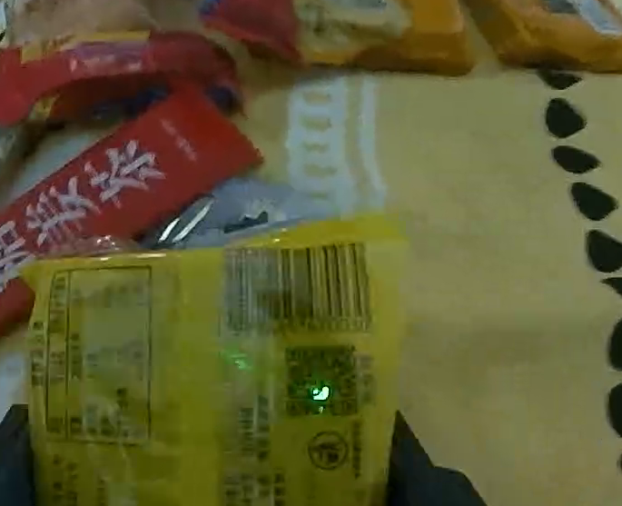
farther from camera: the spot at pixel <143, 164> or the spot at pixel <10, 5>?
=> The spot at pixel <10, 5>.
What's the as-the-crow-flies distance from the spot at pixel <143, 164> to the spot at pixel <156, 317>? Answer in mm.
=> About 65 mm.
Distance of the spot at pixel <156, 317> from the lens? Answer in mm.
=> About 95 mm.
Now find how far the spot at pixel <10, 5> is from the spot at pixel <482, 135>. Answer in mm.
=> About 179 mm.
Determine whether the spot at pixel <331, 149> is located at a distance greater than 380 mm from the camera.
=> Nope.
Could you work out the distance between the spot at pixel <331, 149> and the spot at pixel <313, 173>? Answer in mm.
=> About 11 mm.
Give the depth of the spot at pixel <482, 135> relative to the camera. Answer in mm.
=> About 171 mm.
whats closer to the camera the spot at pixel <577, 372> or the spot at pixel <313, 173>
=> The spot at pixel <577, 372>.
